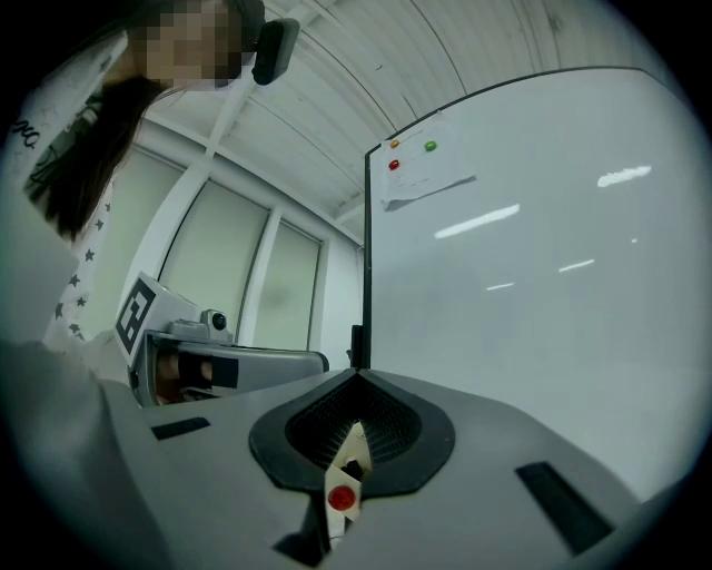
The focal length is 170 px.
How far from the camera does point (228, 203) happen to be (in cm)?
128.2

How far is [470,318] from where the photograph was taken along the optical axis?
7.40 inches

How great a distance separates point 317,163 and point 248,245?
3.382 ft

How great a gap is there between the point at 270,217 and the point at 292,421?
1.839m

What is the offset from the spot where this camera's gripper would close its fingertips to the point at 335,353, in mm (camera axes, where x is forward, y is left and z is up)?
(1722, 237, -741)

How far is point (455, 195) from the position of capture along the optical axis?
0.241 metres

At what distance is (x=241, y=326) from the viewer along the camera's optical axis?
124.4cm

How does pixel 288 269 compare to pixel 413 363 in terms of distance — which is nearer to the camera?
pixel 413 363

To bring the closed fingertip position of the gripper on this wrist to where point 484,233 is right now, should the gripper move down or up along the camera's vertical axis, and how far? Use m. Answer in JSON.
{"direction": "up", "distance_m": 0.125}

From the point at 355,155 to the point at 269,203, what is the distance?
0.961 m

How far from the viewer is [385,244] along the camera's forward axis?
0.320 m

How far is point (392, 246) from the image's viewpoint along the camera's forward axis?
307 mm

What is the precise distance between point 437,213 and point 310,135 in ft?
5.078

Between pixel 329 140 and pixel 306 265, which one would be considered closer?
pixel 329 140

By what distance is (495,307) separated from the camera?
170mm

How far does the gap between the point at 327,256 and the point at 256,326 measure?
107.7 centimetres

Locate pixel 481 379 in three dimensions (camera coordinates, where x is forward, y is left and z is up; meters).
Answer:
(0.157, -0.147, -0.113)

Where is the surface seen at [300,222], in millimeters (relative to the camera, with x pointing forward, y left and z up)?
(1744, 617, 683)

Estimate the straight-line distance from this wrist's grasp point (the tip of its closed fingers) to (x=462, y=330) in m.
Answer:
0.165

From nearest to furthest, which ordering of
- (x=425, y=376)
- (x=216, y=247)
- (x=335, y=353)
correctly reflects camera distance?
(x=425, y=376), (x=216, y=247), (x=335, y=353)

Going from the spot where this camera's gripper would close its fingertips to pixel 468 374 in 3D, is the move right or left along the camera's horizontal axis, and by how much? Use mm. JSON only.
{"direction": "right", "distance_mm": 144}

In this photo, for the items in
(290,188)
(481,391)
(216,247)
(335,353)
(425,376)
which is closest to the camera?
(481,391)

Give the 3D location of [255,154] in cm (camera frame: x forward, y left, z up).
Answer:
(122.4, 96.9, 124.0)

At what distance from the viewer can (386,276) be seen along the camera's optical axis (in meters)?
0.297

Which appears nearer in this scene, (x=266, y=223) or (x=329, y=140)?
(x=329, y=140)

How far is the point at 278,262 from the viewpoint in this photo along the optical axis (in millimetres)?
1628

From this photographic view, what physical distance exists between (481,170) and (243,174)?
1864 millimetres
